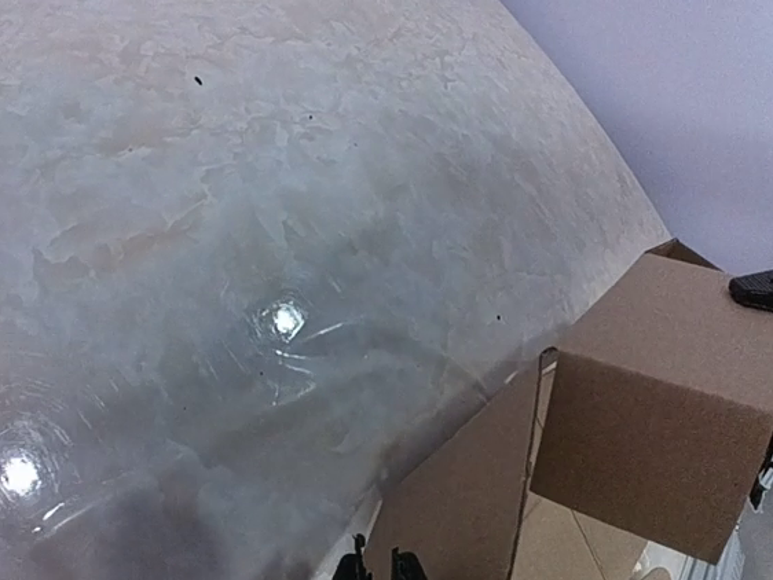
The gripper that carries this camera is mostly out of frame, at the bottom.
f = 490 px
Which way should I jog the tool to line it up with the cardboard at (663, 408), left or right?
Right.
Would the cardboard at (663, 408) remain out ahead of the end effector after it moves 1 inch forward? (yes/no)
No.
